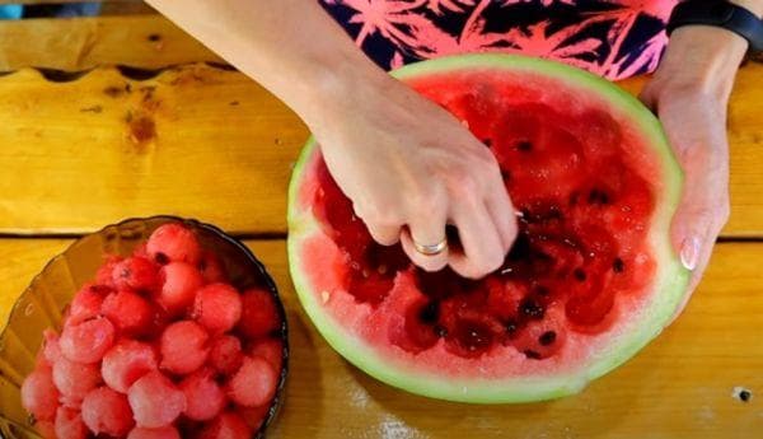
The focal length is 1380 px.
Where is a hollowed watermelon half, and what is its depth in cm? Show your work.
Location: (552, 261)
Edge pixels: (327, 337), (670, 158)
Apparent size = sqrt((670 - 327)^2 + (337 - 158)^2) = 387 px
Physical size: about 23.9 cm
Distance = focal length * physical size / apparent size = 1380 * 23.9 / 387 = 85.2 cm
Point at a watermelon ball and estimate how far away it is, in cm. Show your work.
Location: (155, 401)
Edge pixels: (136, 381), (174, 419)
Apparent size = sqrt((174 - 136)^2 + (419 - 381)^2) = 54 px
Physical size: about 3.1 cm
Distance = focal length * physical size / apparent size = 1380 * 3.1 / 54 = 79.2 cm
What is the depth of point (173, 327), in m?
0.831
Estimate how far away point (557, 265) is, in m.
0.851
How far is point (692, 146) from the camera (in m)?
0.844
